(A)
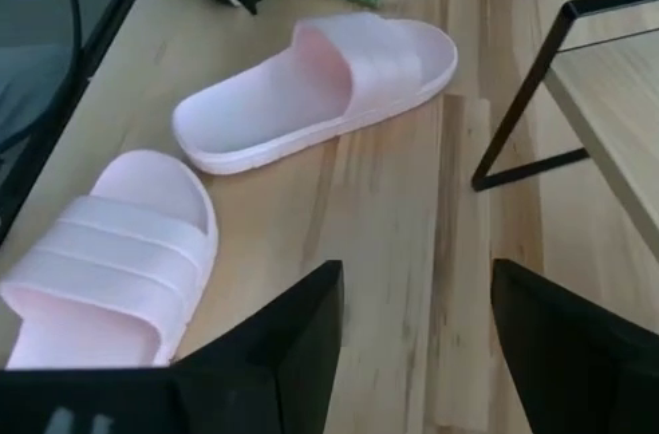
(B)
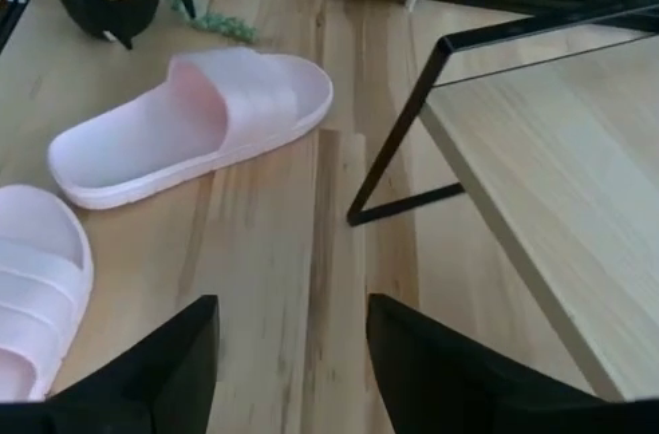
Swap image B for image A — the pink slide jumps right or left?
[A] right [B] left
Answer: A
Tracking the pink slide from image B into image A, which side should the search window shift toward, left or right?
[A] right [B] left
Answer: A
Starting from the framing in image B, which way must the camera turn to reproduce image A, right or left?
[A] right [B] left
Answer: B
